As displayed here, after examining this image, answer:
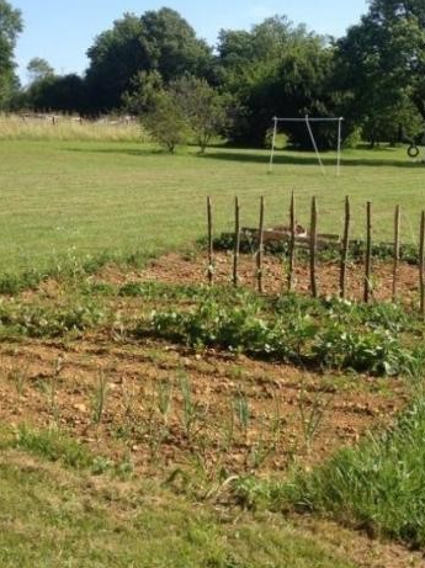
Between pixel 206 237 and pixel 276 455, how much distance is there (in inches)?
308

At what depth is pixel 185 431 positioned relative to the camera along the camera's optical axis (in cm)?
500

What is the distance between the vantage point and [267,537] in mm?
3862

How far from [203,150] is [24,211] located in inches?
1138

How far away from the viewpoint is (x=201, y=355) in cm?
658

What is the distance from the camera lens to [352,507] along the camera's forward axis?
13.5ft

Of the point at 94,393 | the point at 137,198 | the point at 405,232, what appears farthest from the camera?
the point at 137,198

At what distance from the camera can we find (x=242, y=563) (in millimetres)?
3630

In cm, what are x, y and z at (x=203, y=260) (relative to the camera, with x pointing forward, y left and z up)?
(1068, 11, 29)

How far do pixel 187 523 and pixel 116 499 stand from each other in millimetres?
418

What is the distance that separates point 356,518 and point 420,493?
1.21ft

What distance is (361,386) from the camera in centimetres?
599

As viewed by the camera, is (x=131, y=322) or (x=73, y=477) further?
(x=131, y=322)

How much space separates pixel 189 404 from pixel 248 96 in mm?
46983

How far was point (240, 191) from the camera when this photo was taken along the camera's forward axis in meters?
21.6

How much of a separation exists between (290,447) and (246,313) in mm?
2341

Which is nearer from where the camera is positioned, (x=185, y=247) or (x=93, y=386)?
(x=93, y=386)

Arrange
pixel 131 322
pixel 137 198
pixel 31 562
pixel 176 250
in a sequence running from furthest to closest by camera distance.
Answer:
pixel 137 198, pixel 176 250, pixel 131 322, pixel 31 562

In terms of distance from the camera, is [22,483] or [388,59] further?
[388,59]

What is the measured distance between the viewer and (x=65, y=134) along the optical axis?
48.6m

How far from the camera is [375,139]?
180ft

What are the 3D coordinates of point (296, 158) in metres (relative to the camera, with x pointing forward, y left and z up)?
(40.99, -3.98, 5.96)

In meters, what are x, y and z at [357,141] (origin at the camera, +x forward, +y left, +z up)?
(51.44, -8.65, 8.49)
